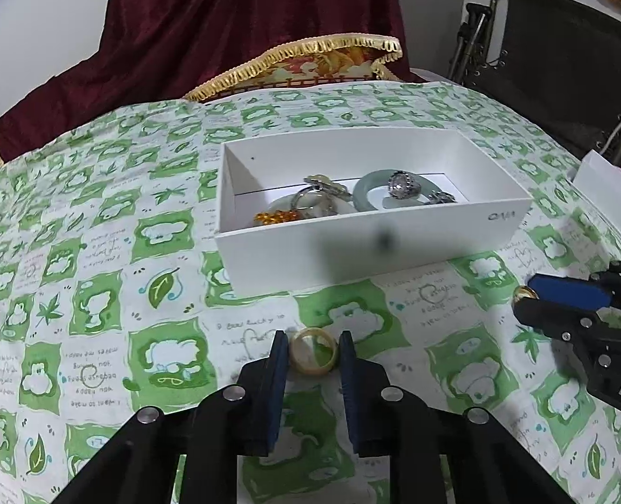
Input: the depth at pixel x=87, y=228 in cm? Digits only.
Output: 17.9
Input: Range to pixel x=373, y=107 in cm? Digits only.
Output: 32.7
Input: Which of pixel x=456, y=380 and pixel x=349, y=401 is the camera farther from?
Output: pixel x=456, y=380
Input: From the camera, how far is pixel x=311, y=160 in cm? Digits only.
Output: 19.6
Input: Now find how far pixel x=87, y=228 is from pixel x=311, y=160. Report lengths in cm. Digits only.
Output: 18.7
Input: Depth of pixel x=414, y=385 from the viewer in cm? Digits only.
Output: 11.1
